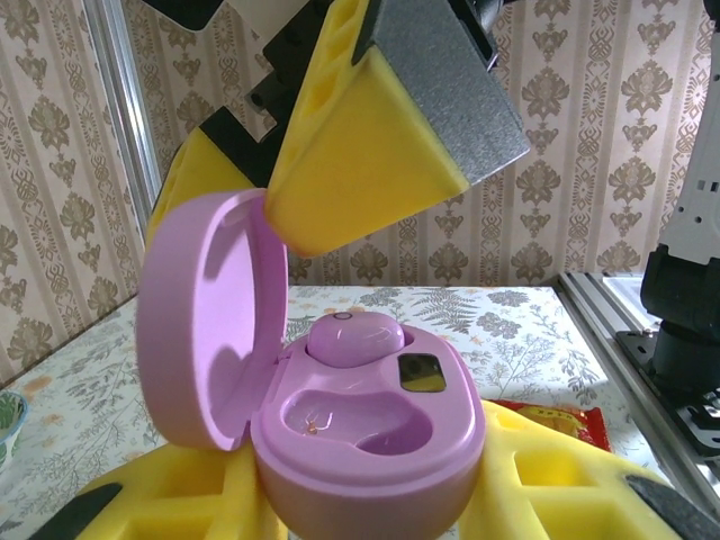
To close the gap between the lilac earbud at [343, 340] and the lid at [210, 325] by moving only the lid at [210, 325], which way should the arm slide it in the image, right or left? right
In a horizontally flipped copy of this image, which side of the lilac earbud at [343, 340] would the lid at [210, 325] be on, right or left? right
